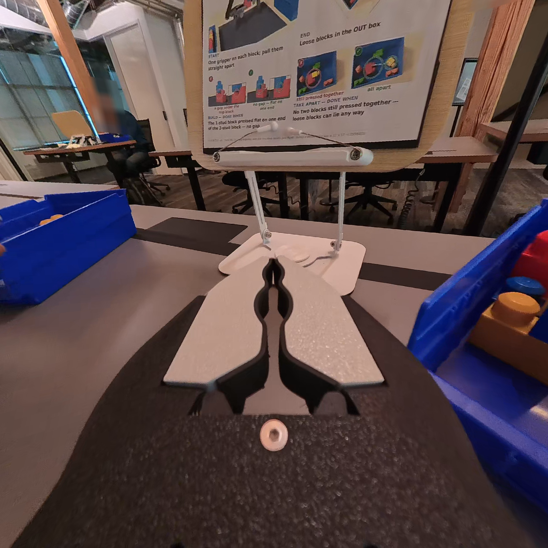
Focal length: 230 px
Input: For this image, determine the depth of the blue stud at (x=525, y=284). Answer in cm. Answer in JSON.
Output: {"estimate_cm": 20.8}
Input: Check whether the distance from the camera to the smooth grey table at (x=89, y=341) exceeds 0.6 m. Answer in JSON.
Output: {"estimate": false}
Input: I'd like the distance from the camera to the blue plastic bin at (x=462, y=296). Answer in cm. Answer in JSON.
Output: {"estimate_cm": 18.4}
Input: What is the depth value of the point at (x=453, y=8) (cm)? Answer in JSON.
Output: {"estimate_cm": 19.7}
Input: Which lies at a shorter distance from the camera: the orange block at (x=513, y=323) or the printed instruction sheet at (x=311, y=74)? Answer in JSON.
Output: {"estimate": "orange block"}
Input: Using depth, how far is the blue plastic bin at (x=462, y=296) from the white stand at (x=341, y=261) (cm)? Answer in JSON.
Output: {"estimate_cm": 20.0}
